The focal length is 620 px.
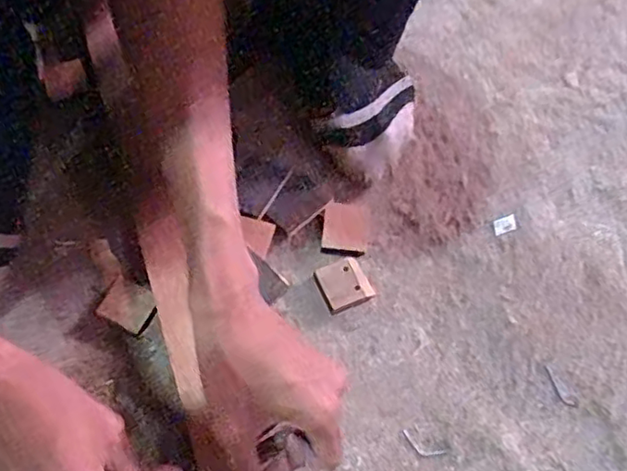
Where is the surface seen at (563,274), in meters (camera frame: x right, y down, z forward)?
(0.188, 0.033, 0.500)

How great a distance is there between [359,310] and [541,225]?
0.526 feet

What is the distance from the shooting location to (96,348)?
0.453m

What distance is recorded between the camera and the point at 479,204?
521mm

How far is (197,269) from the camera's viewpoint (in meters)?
0.354

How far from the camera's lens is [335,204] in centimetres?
51.0

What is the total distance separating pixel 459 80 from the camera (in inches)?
22.64

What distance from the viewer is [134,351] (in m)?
0.452

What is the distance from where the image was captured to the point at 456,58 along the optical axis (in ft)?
1.916

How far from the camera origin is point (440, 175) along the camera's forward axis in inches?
20.95

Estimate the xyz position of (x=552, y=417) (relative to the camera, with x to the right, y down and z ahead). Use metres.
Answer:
(0.169, 0.133, 0.454)

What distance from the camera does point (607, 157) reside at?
55.2 cm

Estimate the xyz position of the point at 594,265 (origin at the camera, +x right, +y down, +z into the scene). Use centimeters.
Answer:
(21.2, 2.6, 50.6)

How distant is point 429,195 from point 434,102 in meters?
0.090

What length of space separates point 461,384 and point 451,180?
0.167 meters

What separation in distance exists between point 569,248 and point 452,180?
103 mm

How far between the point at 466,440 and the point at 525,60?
334mm
